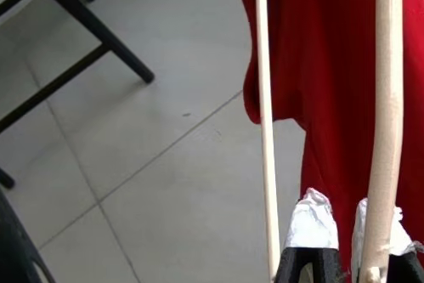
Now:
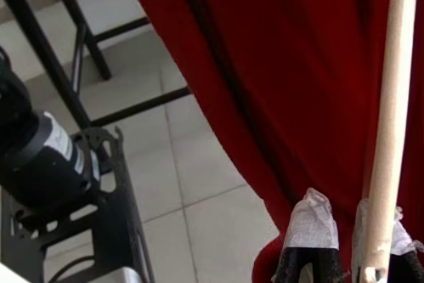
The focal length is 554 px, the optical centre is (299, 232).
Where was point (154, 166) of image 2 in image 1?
[55, 169]
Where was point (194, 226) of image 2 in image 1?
[115, 218]
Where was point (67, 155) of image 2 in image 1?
out of view
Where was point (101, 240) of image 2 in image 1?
out of view
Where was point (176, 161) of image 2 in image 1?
[76, 157]
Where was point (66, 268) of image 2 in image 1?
out of view
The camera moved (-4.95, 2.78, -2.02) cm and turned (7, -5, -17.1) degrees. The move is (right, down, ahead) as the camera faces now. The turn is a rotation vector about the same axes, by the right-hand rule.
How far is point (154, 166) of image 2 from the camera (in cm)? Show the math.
In image 1: (55, 169)
Lens distortion: small
With the camera's turn undone = (55, 169) rotated by (-7, 5, 17.1) degrees = (131, 178)
Disparity in x = 131 - 154 = -23 px
Pixels from centre = 131 - 299 = -168 px
Depth = (focal length × move right - pixels from centre × move ahead) / disparity = (554 × (-4.95) - (-168) × (-2.02)) / (-23) = (-2742.3 - 339.36) / (-23) = -3081.66 / (-23) = 134.0 cm
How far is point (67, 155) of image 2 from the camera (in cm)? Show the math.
In image 1: out of view, so can't triangulate
Estimated depth ≈ 56.3 cm
